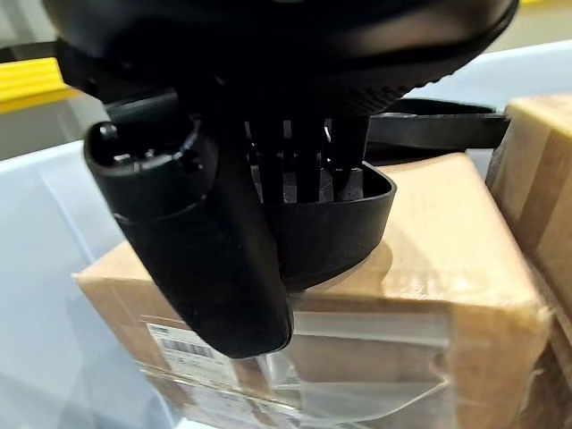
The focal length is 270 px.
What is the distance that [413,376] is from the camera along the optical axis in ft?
0.380

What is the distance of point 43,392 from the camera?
184mm

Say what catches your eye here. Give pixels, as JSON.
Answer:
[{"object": "cardboard carton", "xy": [421, 268]}]

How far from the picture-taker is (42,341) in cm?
18.8

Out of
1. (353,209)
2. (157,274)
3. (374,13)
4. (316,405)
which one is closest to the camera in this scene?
(374,13)

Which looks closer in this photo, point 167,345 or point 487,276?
point 487,276

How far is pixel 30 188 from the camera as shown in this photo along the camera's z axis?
205 mm

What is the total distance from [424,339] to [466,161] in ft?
0.460

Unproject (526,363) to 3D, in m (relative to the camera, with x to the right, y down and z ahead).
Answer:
(0.103, 0.060, 0.112)

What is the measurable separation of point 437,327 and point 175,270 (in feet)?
0.328

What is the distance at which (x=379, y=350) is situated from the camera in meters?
0.116

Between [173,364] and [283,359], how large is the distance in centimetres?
8.1

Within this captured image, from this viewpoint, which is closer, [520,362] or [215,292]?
[215,292]

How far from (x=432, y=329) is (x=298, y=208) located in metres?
0.075

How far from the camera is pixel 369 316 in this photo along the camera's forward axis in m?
0.110

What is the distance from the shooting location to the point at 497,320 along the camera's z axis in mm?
103

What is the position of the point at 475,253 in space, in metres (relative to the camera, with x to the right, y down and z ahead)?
(0.083, 0.013, 0.116)

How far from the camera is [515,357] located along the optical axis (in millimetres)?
111
